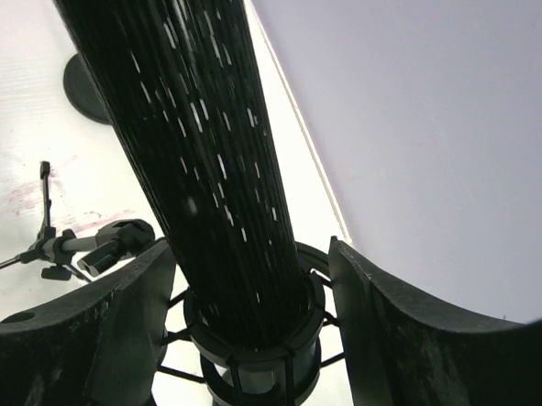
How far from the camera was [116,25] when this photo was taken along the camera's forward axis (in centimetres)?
8.2

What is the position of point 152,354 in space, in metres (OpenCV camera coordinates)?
(-0.038, 0.049, 0.115)

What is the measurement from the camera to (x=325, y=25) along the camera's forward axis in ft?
1.923

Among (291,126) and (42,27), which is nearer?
(42,27)

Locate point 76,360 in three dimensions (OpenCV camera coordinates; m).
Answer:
(-0.038, 0.031, 0.070)

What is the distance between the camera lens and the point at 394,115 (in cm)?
54.3

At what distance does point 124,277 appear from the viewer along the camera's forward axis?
0.335ft

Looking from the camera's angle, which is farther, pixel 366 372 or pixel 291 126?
pixel 291 126

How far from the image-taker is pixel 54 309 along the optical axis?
0.261 feet

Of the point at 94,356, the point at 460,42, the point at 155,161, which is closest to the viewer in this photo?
the point at 94,356

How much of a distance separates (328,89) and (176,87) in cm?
57.6

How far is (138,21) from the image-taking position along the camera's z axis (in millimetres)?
82

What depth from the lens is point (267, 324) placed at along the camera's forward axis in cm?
12.9

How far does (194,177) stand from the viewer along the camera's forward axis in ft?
0.330

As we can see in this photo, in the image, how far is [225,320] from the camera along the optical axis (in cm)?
12.7

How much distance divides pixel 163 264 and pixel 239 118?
0.061 m

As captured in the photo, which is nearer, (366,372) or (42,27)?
(366,372)

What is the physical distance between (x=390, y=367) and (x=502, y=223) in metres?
0.481

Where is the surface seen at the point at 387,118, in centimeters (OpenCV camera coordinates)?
(17.9, -13.0, 55.4)

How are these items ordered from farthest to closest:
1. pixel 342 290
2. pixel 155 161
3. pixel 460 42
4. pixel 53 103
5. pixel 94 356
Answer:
1. pixel 53 103
2. pixel 460 42
3. pixel 342 290
4. pixel 155 161
5. pixel 94 356

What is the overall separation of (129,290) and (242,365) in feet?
0.171

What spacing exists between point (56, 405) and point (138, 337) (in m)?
0.036

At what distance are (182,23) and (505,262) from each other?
53.6 cm
